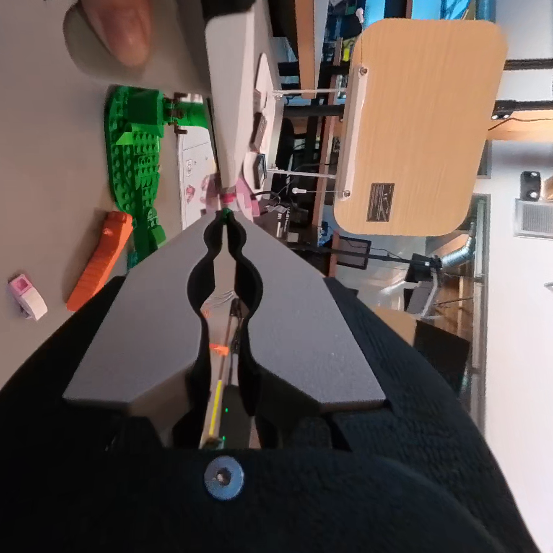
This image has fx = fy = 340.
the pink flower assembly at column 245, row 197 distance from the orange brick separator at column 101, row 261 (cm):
11.5
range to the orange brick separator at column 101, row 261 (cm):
20.2
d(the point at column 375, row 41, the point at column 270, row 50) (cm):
19.1
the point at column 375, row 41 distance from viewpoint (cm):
51.0
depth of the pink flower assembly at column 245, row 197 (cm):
14.8
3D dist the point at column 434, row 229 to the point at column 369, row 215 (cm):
12.3
